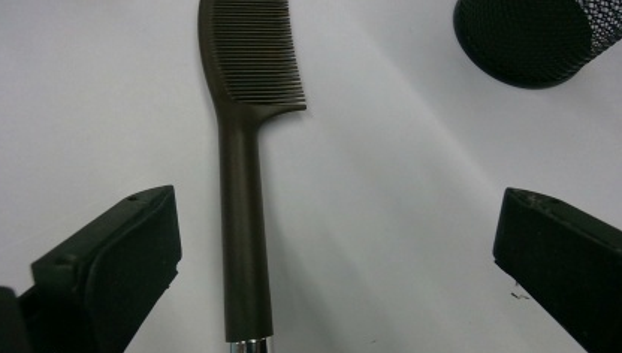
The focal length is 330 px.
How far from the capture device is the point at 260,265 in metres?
0.138

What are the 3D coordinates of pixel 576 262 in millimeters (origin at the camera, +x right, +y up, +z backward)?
(55, -18, -67)

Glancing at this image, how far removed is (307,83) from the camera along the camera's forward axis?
18.2 centimetres

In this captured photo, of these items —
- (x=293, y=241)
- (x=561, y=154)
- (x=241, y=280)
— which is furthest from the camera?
(x=561, y=154)

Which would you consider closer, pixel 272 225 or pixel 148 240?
pixel 148 240

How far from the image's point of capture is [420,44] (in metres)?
0.196

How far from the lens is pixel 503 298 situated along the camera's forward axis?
0.507 ft

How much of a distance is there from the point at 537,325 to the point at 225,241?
5.91 inches

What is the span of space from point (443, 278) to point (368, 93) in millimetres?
104

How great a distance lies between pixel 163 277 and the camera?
76 millimetres

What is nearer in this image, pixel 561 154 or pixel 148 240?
pixel 148 240

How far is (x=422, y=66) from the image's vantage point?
0.191 meters

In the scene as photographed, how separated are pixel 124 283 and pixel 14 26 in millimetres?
204

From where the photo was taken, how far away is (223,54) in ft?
0.578

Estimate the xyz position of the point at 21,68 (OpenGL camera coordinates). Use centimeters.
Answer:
(-15.5, 5.8, -17.2)

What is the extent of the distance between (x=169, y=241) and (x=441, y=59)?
0.182 meters

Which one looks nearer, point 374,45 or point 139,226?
point 139,226

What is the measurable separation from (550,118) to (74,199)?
0.842 ft

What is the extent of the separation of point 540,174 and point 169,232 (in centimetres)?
18.6

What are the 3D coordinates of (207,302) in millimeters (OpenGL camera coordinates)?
(-47, -57, -145)

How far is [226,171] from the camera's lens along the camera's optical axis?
15.0 cm

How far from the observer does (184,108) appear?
0.563ft

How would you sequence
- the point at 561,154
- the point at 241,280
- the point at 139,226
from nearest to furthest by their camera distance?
1. the point at 139,226
2. the point at 241,280
3. the point at 561,154
